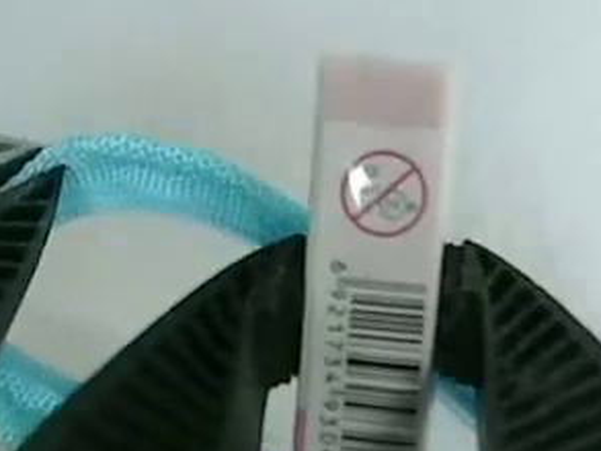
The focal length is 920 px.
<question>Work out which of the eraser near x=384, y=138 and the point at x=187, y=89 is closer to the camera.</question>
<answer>The eraser near x=384, y=138</answer>
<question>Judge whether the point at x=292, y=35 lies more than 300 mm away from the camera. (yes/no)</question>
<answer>Yes</answer>
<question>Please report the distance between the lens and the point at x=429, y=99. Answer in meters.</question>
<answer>About 0.123 m</answer>
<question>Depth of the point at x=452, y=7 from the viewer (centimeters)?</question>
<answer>About 38.9 cm</answer>
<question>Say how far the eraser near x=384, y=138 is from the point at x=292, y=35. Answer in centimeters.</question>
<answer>About 29.2 cm</answer>
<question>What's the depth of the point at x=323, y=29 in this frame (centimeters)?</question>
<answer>About 40.5 cm</answer>
